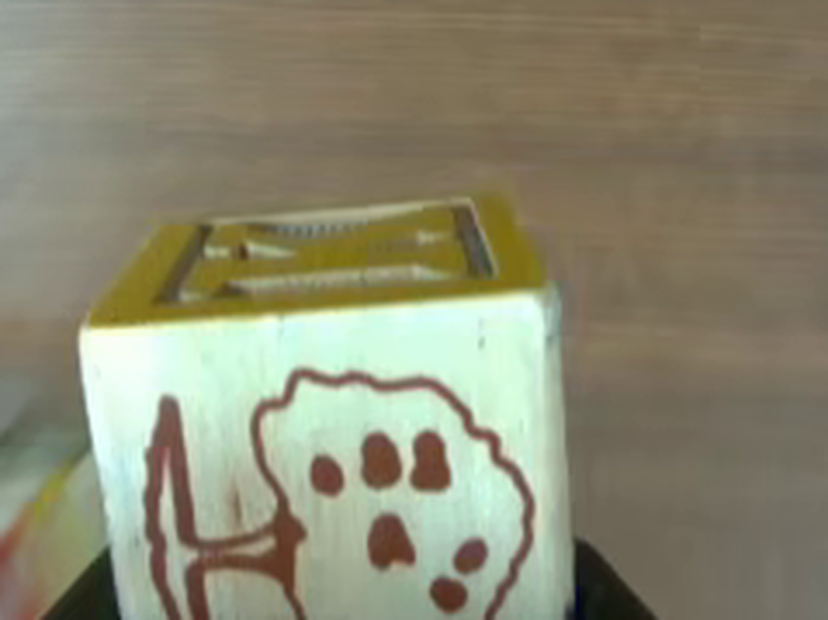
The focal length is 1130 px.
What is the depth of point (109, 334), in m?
0.073
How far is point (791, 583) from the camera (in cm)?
27.9
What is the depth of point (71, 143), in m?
0.281
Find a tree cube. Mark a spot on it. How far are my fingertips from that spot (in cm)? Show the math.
Where the fingertips would meet: pixel (354, 592), depth ≈ 9.5 cm
Tree cube: pixel (316, 344), depth ≈ 7.3 cm
Forward = object depth - fingertip depth = 7.3 - 9.5 = -2.2 cm
Right of the fingertips ≈ -0.2 cm
Down from the fingertips ≈ -2.4 cm
Distance = √(forward² + right² + down²) = √((-2.2)² + (-0.2)² + (-2.4)²) = 3.3 cm
